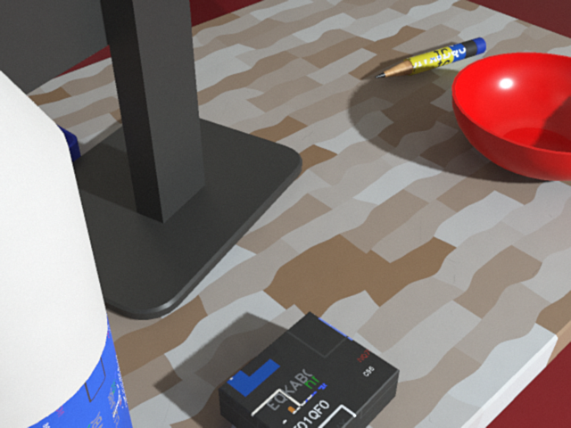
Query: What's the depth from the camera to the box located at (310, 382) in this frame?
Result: About 408 mm.
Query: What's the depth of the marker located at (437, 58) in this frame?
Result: About 734 mm.
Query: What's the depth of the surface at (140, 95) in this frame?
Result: About 472 mm.
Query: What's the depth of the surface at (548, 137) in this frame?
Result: About 640 mm.
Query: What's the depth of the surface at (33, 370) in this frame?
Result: About 225 mm.
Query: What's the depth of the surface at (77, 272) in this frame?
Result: About 230 mm.
